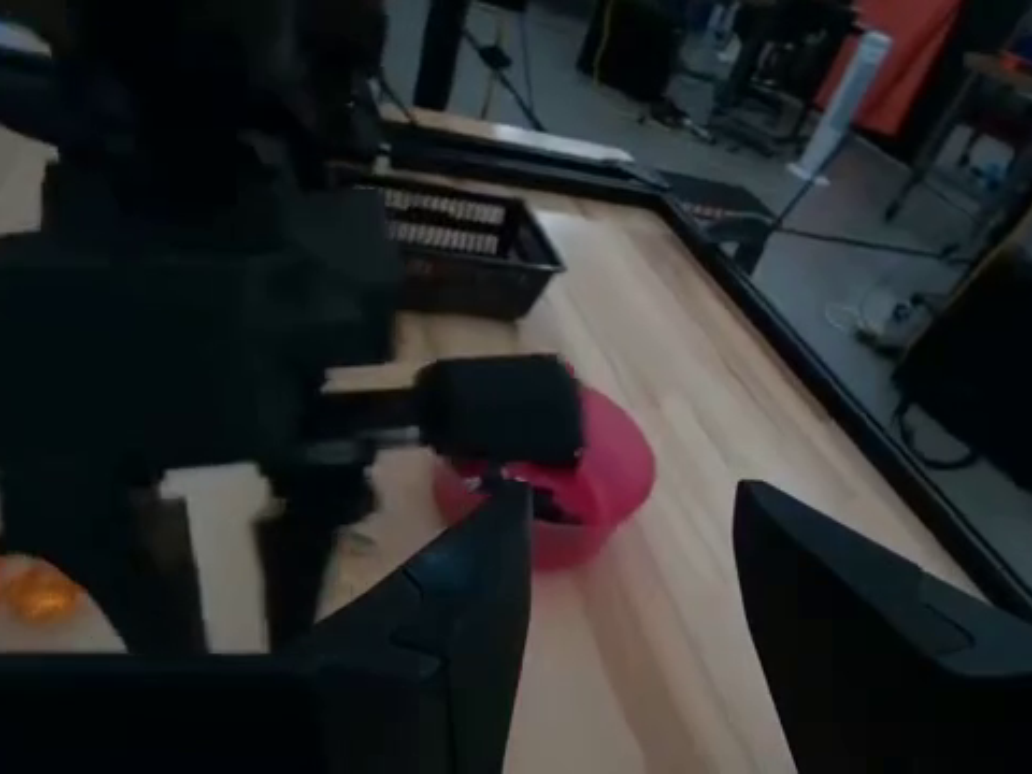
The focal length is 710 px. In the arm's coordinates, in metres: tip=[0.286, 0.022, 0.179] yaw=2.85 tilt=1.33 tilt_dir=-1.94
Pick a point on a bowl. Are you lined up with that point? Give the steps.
Bowl: at (568, 493)
Where the gripper would land, going straight down: below the image
Offset right in the image ≈ 0.049 m
Offset up in the image ≈ 0.212 m
Image right, in the arm's axes = (cos(yaw), sin(yaw)) = (cos(2.85), sin(2.85)) = (-0.958, 0.287)
Image up, in the arm's axes = (-sin(yaw), cos(yaw)) = (-0.287, -0.958)
Move = offset right × image right + offset up × image up = 0.049 × (-0.958, 0.287) + 0.212 × (-0.287, -0.958) = (-0.108, -0.189) m
Target = tip + move = (0.286, 0.022) + (-0.108, -0.189) = (0.178, -0.167) m
Distance to move = √((-0.108)² + (-0.189)²) = 0.218 m
Lined up (within 0.02 m)? 0.218 ≥ 0.02, so no
